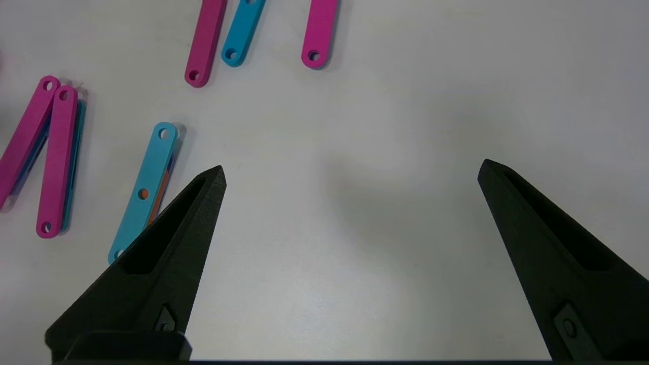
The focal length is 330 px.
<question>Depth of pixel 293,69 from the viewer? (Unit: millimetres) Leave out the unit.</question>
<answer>265</answer>
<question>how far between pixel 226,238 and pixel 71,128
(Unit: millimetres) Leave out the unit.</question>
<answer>165</answer>
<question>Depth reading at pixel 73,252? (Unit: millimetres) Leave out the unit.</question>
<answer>271</answer>
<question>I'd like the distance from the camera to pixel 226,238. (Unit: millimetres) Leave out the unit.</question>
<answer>253</answer>
